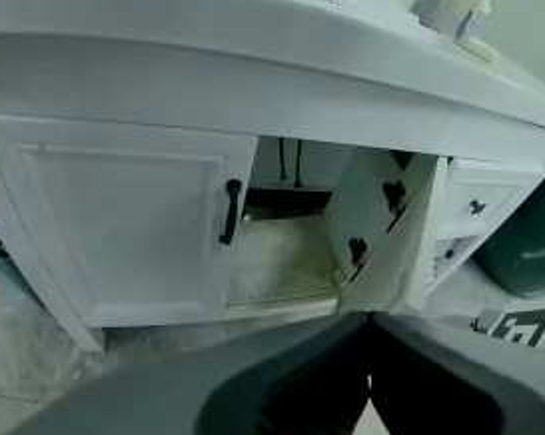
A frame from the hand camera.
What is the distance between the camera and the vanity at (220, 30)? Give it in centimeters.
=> Roughly 20.7 centimeters from the viewpoint.
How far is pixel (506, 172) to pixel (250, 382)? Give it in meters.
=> Roughly 0.566 meters in a straight line.
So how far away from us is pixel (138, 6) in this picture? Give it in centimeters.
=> Roughly 18.4 centimeters from the viewpoint.
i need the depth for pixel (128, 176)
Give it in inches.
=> The depth is 13.4 inches.
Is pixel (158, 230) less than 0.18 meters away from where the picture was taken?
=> No
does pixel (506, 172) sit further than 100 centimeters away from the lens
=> No
